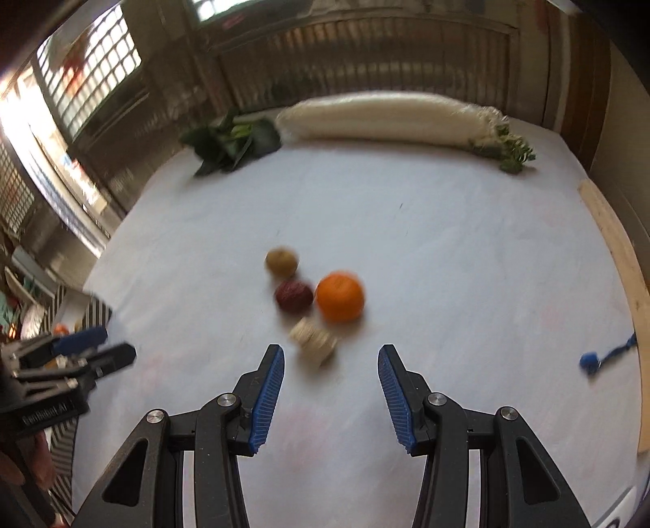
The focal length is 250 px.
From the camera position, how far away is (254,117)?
0.426 m

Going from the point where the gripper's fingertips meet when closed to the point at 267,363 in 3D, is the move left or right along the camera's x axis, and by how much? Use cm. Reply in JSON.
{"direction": "left", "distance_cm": 2.6}

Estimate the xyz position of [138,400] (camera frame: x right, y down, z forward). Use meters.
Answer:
(-0.166, 0.099, 0.157)

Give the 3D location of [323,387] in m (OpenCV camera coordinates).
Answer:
(-0.002, 0.060, 0.143)

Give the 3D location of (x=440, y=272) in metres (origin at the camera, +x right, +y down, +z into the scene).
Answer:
(0.082, -0.011, 0.168)

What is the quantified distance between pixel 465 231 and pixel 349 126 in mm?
203

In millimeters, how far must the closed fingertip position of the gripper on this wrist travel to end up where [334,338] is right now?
30

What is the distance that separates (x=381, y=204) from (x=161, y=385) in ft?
0.816

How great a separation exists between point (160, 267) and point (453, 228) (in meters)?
0.304

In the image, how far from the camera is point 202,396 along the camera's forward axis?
0.499 feet

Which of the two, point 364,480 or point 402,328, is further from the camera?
point 402,328

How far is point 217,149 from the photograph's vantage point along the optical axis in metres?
0.332

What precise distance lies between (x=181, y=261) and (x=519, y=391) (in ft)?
1.036

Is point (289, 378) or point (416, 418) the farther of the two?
point (289, 378)

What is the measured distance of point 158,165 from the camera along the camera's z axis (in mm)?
631

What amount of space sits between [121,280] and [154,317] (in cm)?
12.4

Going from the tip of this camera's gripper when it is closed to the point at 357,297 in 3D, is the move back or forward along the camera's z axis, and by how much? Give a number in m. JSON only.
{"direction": "forward", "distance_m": 0.021}

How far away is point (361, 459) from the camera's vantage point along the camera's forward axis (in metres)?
0.115

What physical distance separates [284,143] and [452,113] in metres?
0.245

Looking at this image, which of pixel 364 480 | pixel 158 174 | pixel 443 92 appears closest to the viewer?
pixel 364 480

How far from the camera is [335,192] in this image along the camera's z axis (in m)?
0.238

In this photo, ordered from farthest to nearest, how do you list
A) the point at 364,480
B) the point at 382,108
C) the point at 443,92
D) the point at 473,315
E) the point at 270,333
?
the point at 443,92 → the point at 382,108 → the point at 270,333 → the point at 473,315 → the point at 364,480

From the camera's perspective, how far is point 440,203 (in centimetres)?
20.4

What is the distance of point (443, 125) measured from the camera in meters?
0.225

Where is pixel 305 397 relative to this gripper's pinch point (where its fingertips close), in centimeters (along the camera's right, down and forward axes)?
(-1.4, 3.0, 1.2)

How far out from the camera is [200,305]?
0.197 metres
